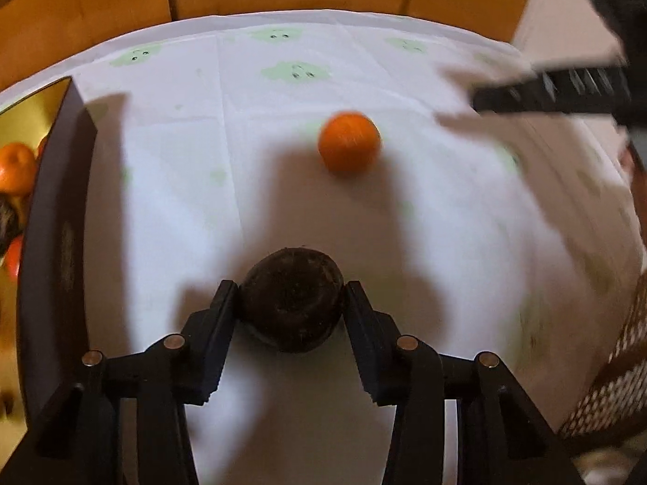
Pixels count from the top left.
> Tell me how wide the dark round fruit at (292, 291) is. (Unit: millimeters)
39
